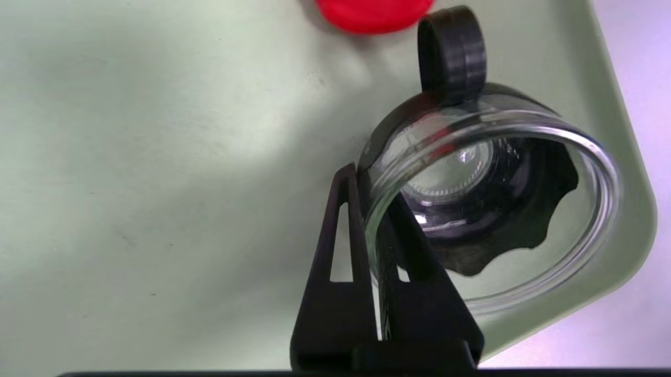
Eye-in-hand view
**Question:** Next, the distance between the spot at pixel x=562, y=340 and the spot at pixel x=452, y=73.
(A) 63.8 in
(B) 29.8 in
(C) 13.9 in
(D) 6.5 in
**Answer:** (D)

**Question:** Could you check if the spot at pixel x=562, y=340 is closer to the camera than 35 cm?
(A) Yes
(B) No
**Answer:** (A)

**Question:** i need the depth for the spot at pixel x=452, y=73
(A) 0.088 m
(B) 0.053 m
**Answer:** (A)

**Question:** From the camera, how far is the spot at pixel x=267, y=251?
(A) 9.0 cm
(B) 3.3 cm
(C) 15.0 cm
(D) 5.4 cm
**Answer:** (C)

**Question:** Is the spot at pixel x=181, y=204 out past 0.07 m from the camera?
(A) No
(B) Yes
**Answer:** (B)

